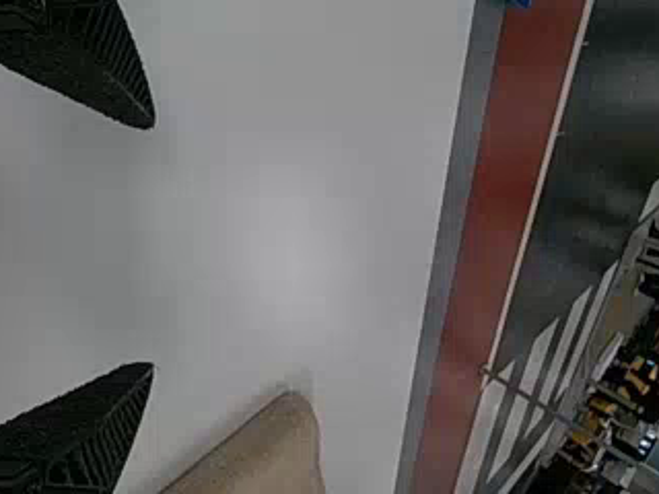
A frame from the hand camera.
**Answer this for the image: the spot at pixel 441,89 closer to the camera than the spot at pixel 75,361? Write 1 for yes and 0 for no.**
0

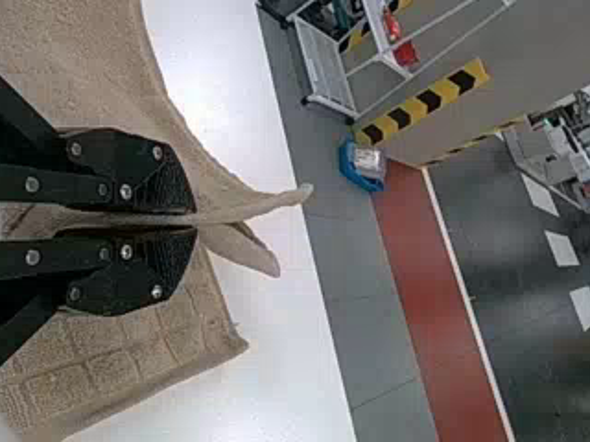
**Answer this for the image: the spot at pixel 415,306 closer to the camera than the spot at pixel 321,19? Write 1 for yes and 0 for no.**
1

